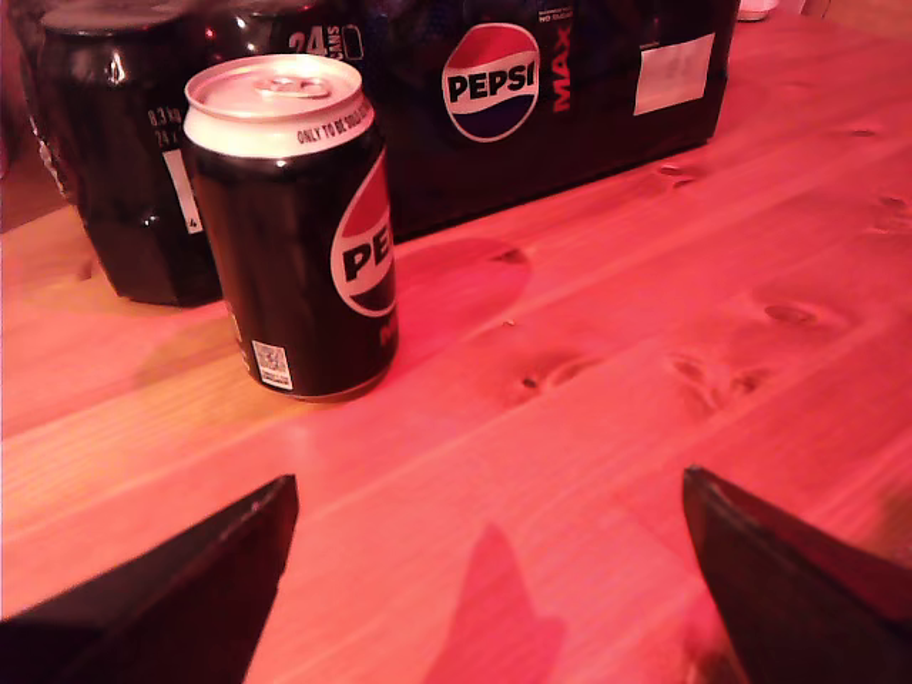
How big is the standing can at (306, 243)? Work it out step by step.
Actual span ≈ 12.4 cm
Edge pixels: (261, 56), (344, 396)
Apparent span = √((344 - 261)² + (396 - 56)²) = 350 px
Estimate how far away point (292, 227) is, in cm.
20.1
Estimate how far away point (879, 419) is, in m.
0.25
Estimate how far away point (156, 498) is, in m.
0.22
